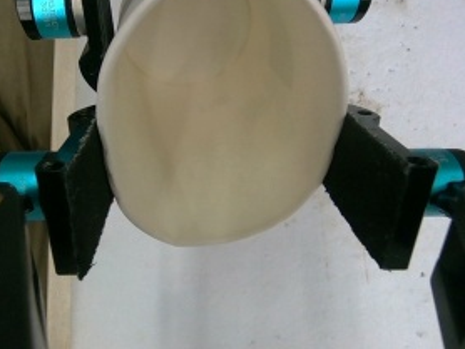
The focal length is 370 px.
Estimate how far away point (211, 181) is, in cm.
11.8
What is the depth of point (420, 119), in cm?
22.4
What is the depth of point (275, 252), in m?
0.205
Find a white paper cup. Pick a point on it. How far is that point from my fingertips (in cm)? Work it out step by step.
Where the fingertips would meet: pixel (219, 169), depth ≈ 11.2 cm
White paper cup: pixel (221, 87), depth ≈ 14.3 cm
Ahead = object depth - fingertip depth = 14.3 - 11.2 = 3.1 cm
Right of the fingertips ≈ 0.3 cm
Down from the fingertips ≈ -3.0 cm
Straight-line distance = √(ahead² + right² + down²) = √(3.1² + 0.3² + (-3.0)²) = 4.3 cm
